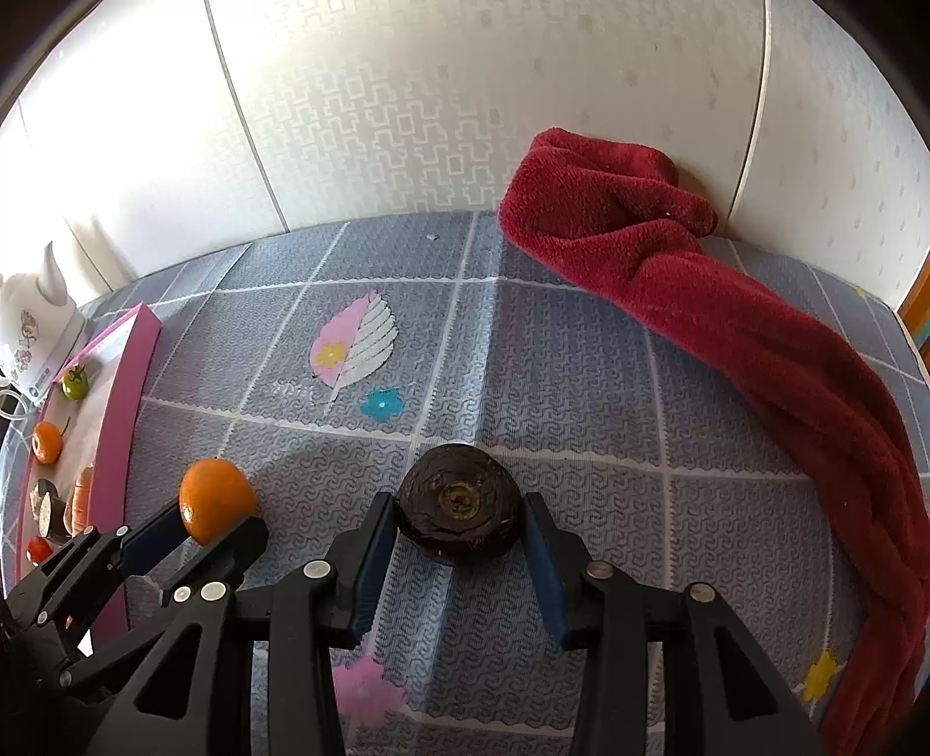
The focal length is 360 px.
- Edge to edge, how wide is the dark brown round fruit at (x=457, y=499) (inches)?
- 1.6 in.
- Measure how far the red cloth at (x=602, y=211) and the dark brown round fruit at (x=457, y=499) are from each other. [inches]
- 5.5 in.
